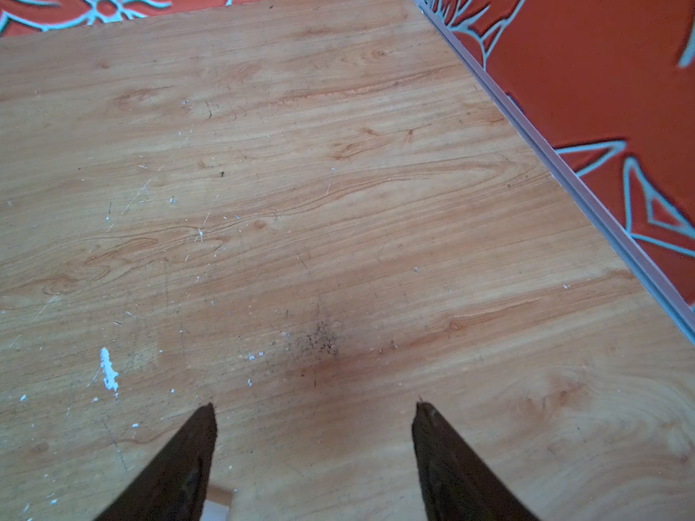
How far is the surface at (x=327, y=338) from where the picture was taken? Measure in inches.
7.8 in
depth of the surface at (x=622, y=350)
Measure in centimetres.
21.7 cm
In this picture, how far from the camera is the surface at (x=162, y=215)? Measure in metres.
0.223 m
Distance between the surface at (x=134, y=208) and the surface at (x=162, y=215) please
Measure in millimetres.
26 mm
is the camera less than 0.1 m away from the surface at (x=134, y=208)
no
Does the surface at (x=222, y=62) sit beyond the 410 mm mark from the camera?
no
